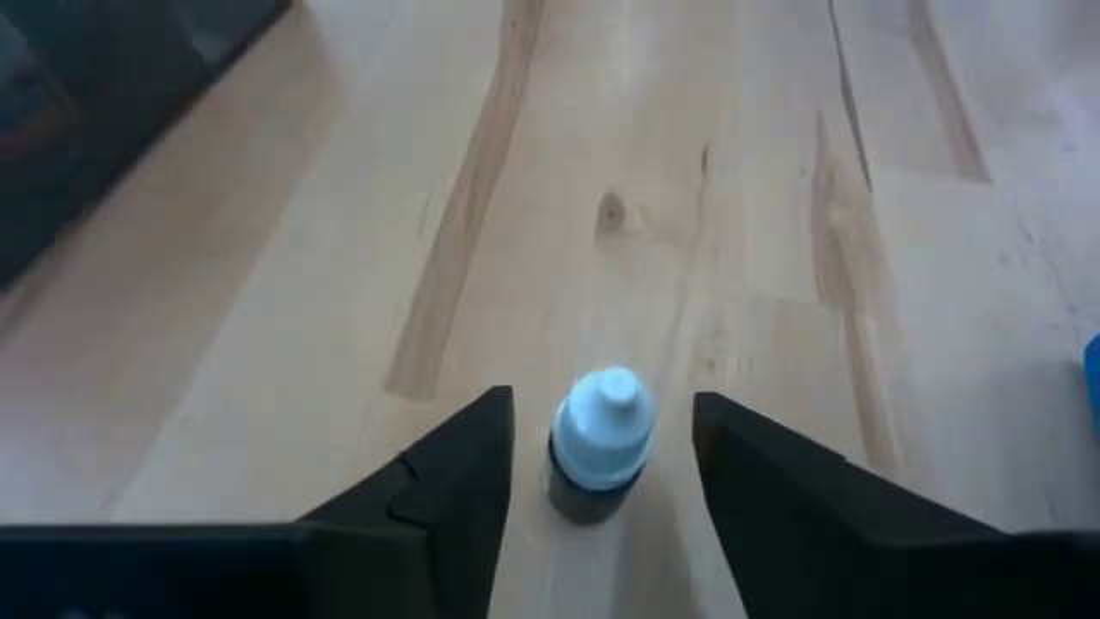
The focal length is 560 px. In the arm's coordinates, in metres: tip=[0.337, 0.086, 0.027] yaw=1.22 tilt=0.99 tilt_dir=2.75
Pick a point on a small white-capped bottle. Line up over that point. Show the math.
Small white-capped bottle: pixel (598, 442)
Going straight down, the gripper lands at: (606, 412)
Offset right in the image ≈ -0.003 m
Offset up in the image ≈ -0.009 m
Image right, in the arm's axes = (cos(yaw), sin(yaw)) = (cos(1.22), sin(1.22)) = (0.344, 0.939)
Image up, in the arm's axes = (-sin(yaw), cos(yaw)) = (-0.939, 0.344)
Move = offset right × image right + offset up × image up = -0.003 × (0.344, 0.939) + (-0.009) × (-0.939, 0.344) = (0.007, -0.006) m
Target = tip + move = (0.337, 0.086) + (0.007, -0.006) = (0.344, 0.080) m
Distance to move = √(0.007² + (-0.006)²) = 0.009 m
Lined up before moving (within 0.02 m)? 0.009 < 0.02, so yes
